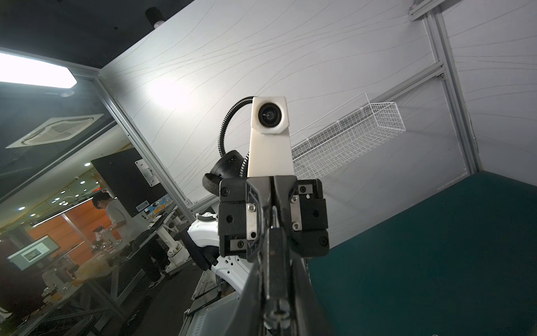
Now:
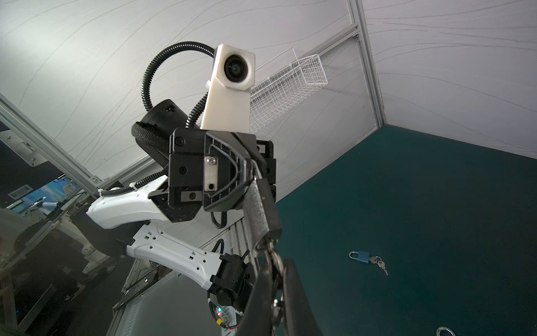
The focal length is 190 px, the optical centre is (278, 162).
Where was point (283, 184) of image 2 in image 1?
[344, 226]
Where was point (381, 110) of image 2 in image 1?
[475, 154]
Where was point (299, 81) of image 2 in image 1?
[370, 125]
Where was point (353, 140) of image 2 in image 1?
[434, 186]
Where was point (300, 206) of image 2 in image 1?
[366, 256]
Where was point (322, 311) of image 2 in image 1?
out of view
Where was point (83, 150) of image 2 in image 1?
[183, 178]
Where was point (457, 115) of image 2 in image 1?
out of view
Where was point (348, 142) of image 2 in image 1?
[427, 188]
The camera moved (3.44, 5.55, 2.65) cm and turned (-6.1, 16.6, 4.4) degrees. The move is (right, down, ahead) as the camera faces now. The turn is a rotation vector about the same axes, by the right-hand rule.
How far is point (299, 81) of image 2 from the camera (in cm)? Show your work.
Same point in image 1: (370, 125)
Lens distortion: small, but non-square pixels can throw off triangulation
Depth by eye ≈ 68.8 cm
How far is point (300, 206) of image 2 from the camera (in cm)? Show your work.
Same point in image 1: (366, 256)
Lens distortion: small, but non-square pixels can throw off triangulation
Depth by eye ≈ 69.9 cm
